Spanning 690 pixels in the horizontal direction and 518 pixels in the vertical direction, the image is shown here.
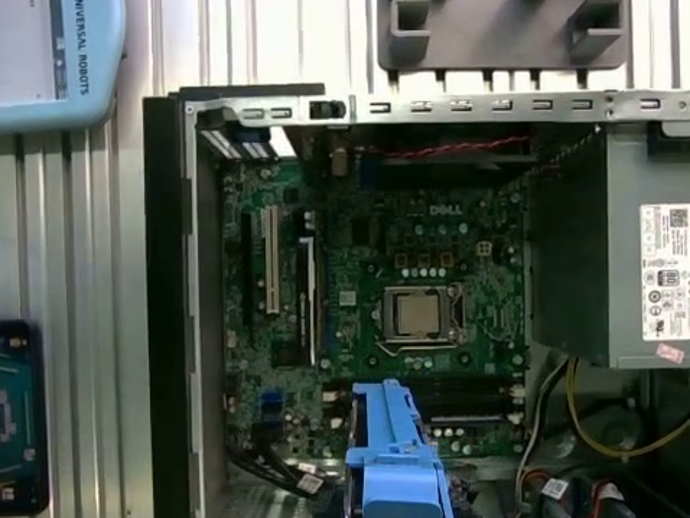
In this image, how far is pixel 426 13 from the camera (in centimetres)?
45.8

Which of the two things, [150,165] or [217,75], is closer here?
[150,165]

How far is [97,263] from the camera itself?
1.596 feet

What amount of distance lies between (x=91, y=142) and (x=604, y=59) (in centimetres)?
43.6

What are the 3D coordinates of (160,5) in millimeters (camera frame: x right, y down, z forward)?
(-155, -213, 493)

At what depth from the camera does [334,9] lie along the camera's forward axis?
488 millimetres

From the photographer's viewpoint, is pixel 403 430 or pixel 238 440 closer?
pixel 403 430

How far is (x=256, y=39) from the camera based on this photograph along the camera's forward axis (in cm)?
48.9

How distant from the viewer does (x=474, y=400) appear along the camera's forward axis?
454mm

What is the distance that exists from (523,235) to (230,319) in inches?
9.81

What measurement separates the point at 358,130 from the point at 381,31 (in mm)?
195

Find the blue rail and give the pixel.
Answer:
[393, 507]

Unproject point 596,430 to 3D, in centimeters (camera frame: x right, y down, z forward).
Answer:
(21.1, 14.4, 46.4)

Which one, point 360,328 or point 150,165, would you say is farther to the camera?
point 360,328

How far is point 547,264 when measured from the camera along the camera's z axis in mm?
432

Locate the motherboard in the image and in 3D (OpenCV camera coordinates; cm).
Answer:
[387, 299], at (3.4, 3.3, 46.0)

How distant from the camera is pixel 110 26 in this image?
45.4 cm

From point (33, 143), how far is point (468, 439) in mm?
441

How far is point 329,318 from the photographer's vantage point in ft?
1.525
